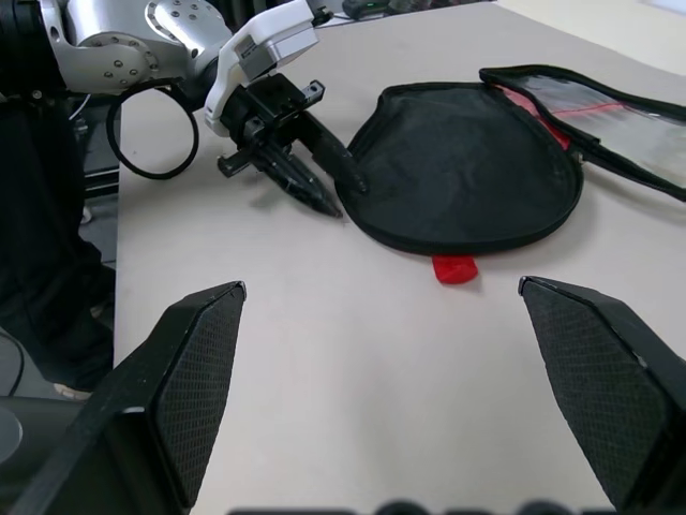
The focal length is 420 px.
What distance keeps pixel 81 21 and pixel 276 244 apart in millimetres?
188

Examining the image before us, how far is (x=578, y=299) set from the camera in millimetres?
81

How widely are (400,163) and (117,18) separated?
221 mm

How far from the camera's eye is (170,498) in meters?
0.07

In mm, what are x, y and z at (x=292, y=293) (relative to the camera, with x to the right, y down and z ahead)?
(-29, 23, 271)

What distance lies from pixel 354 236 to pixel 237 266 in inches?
3.35

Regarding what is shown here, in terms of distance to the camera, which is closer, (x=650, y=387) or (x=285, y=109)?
(x=650, y=387)

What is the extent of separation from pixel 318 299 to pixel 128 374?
0.20 meters

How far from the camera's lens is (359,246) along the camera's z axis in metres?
0.30

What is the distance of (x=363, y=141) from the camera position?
368 millimetres

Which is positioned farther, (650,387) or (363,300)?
(363,300)

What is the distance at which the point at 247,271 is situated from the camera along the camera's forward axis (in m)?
0.29

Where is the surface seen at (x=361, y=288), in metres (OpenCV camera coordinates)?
(0.016, 0.020, 0.271)

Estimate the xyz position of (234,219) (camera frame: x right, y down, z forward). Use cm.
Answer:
(-7.9, -2.9, 32.6)

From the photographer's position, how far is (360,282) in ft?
0.90

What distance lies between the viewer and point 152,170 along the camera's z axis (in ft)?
1.24

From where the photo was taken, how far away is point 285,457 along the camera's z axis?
0.20 m

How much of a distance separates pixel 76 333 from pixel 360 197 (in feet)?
2.72

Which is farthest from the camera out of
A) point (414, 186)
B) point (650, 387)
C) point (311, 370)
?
point (414, 186)

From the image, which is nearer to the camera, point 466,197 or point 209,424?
point 209,424

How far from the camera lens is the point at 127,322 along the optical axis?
26.7 cm

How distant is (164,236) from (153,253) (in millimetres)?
18

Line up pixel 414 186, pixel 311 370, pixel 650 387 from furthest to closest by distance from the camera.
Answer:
pixel 414 186, pixel 311 370, pixel 650 387
